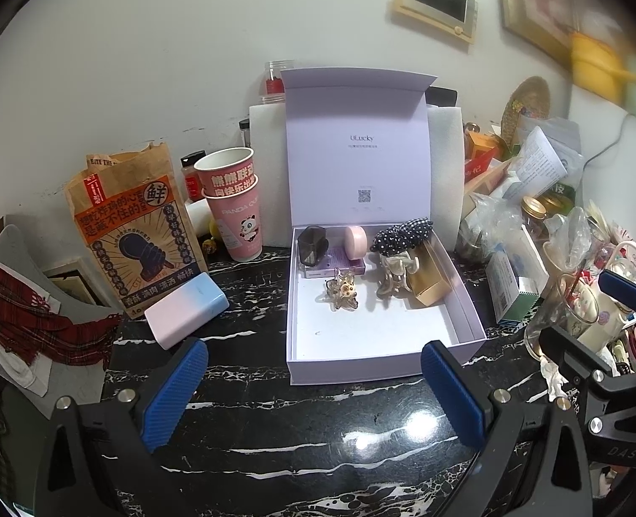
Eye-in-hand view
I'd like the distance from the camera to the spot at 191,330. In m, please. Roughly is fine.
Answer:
0.31
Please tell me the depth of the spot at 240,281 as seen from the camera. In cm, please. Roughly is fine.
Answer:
40
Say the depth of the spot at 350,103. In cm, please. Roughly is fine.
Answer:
34
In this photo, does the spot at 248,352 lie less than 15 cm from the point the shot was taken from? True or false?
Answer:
false
